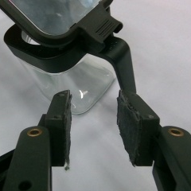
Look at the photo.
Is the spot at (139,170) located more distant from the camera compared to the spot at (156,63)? no
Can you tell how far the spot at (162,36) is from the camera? 8.6 inches
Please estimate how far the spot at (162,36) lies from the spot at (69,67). 6.0 inches
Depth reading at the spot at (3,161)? 2.4 inches
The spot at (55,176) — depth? 5.6 inches
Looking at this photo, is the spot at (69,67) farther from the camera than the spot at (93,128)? no
